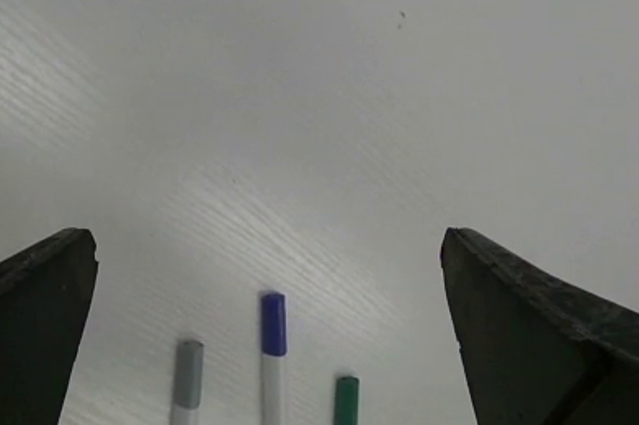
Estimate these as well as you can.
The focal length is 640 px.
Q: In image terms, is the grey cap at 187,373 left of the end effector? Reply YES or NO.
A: YES
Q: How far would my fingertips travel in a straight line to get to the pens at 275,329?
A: The gap from the gripper tips to the pens at 275,329 is around 190 mm.
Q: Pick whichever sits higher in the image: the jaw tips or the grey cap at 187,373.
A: The jaw tips are higher in the image.
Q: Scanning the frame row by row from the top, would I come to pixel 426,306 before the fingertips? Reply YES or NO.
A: NO.
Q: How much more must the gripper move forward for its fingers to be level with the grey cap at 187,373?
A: The forward distance from the fingertips along the gripper's axis to the grey cap at 187,373 is 38 mm.
